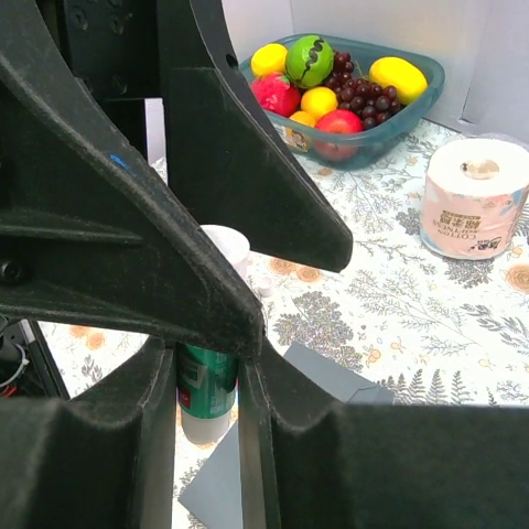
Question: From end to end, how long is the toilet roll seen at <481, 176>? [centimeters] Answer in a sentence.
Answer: Based on the photo, the length of the toilet roll seen at <481, 176> is estimated at 14.4 cm.

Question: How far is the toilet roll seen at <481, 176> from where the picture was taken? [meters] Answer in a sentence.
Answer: From where the picture was taken, the toilet roll seen at <481, 176> is about 0.478 m away.

